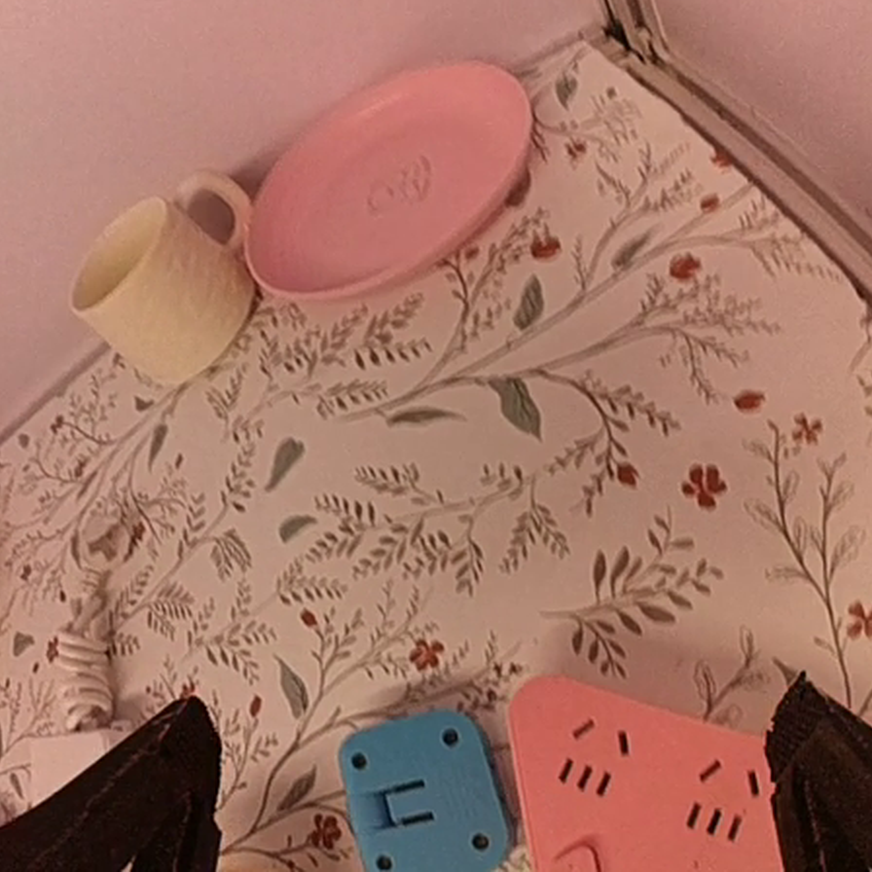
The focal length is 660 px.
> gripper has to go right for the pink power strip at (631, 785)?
Yes.
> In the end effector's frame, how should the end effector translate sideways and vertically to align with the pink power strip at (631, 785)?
Right: 4.2cm, then down: 8.8cm.
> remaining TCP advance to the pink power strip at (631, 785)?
Around 4.4cm.
